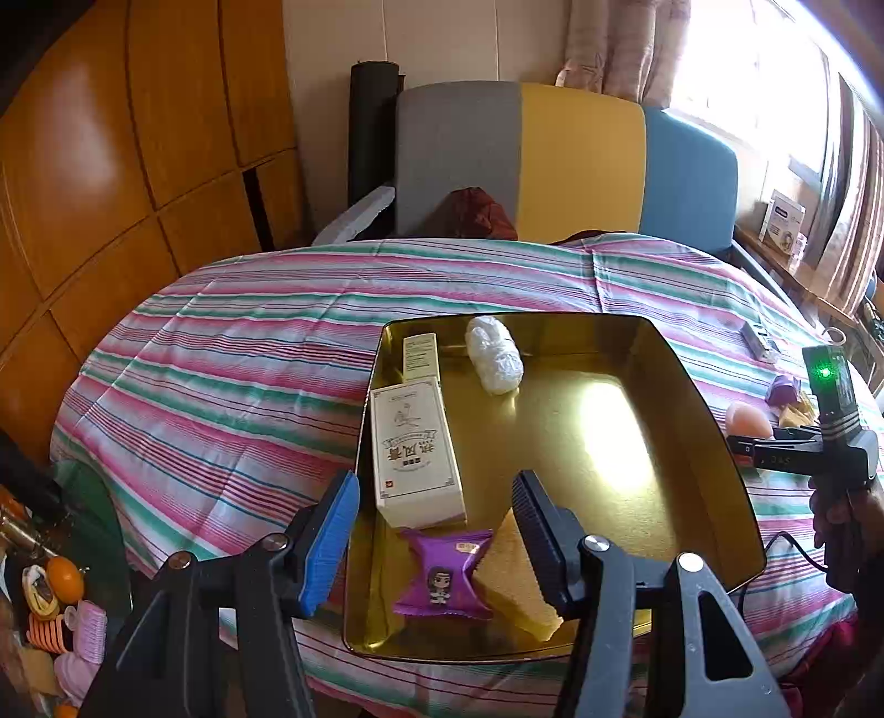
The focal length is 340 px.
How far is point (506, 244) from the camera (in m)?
0.512
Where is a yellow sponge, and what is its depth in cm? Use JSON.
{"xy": [504, 579], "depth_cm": 16.6}
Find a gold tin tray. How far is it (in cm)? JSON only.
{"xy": [621, 439], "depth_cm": 27.0}
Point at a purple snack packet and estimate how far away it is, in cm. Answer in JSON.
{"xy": [440, 592], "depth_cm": 16.9}
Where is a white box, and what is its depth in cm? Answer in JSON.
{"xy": [419, 492], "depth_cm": 19.3}
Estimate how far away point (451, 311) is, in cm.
41.0
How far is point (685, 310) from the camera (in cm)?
40.8
